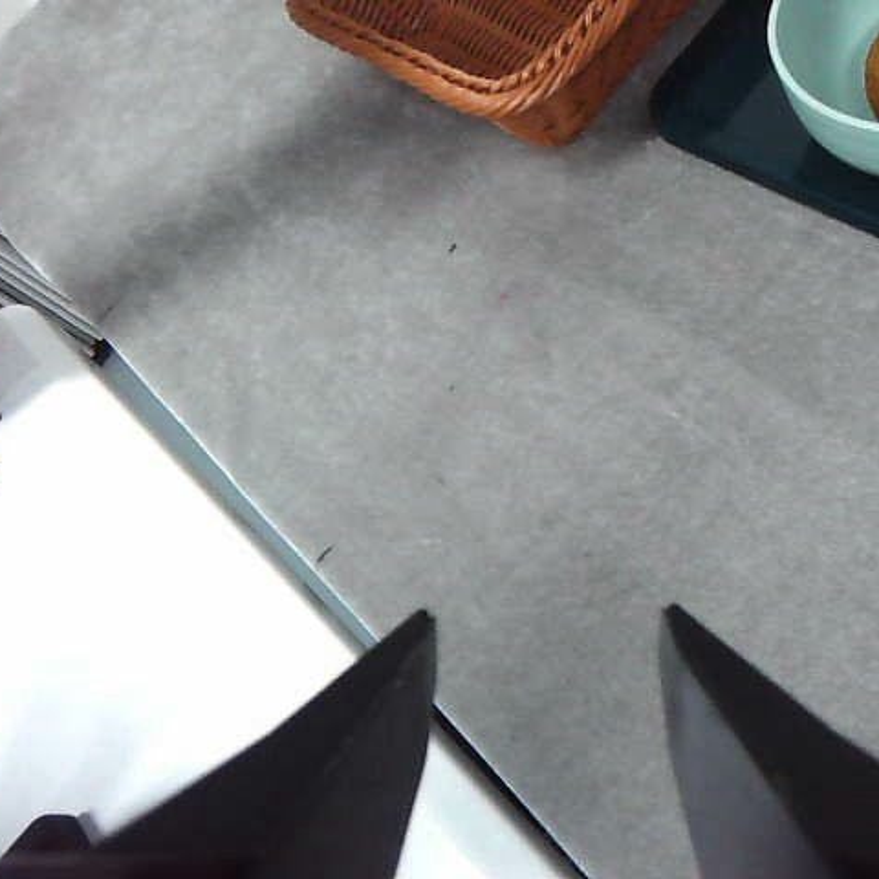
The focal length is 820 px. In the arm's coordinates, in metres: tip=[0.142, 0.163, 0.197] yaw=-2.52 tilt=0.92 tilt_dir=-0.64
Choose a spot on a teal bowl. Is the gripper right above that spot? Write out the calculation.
Teal bowl: at (819, 41)
Spot straight below the gripper: (743, 767)
Offset right in the image ≈ 0.065 m
Offset up in the image ≈ 0.264 m
Image right, in the arm's axes = (cos(yaw), sin(yaw)) = (cos(-2.52), sin(-2.52)) = (-0.813, -0.582)
Image up, in the arm's axes = (-sin(yaw), cos(yaw)) = (0.582, -0.813)
Move = offset right × image right + offset up × image up = 0.065 × (-0.813, -0.582) + 0.264 × (0.582, -0.813) = (0.101, -0.252) m
New position = tip + move = (0.142, 0.163) + (0.101, -0.252) = (0.243, -0.089) m
Distance to move = √(0.101² + (-0.252)²) = 0.271 m
Lined up (within 0.02 m)? 0.271 ≥ 0.02, so no
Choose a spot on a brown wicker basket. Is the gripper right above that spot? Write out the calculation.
Brown wicker basket: at (555, 74)
Spot straight below the gripper: (743, 767)
Offset right in the image ≈ -0.037 m
Offset up in the image ≈ 0.259 m
Image right, in the arm's axes = (cos(yaw), sin(yaw)) = (cos(-2.52), sin(-2.52)) = (-0.813, -0.582)
Image up, in the arm's axes = (-sin(yaw), cos(yaw)) = (0.582, -0.813)
Move = offset right × image right + offset up × image up = -0.037 × (-0.813, -0.582) + 0.259 × (0.582, -0.813) = (0.181, -0.189) m
New position = tip + move = (0.142, 0.163) + (0.181, -0.189) = (0.323, -0.026) m
Distance to move = √(0.181² + (-0.189)²) = 0.262 m
Lined up (within 0.02 m)? 0.262 ≥ 0.02, so no
